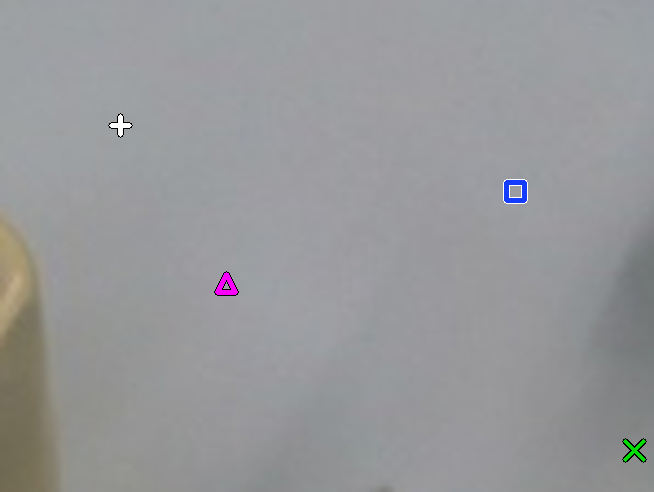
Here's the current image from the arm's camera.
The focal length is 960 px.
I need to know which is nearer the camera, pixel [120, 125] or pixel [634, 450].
pixel [634, 450]
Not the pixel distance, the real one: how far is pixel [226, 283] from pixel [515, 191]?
approx. 10.9 cm
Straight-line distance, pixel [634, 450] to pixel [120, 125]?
approx. 18.9 cm
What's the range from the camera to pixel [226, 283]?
approx. 28.2 cm
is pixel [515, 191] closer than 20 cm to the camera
nope
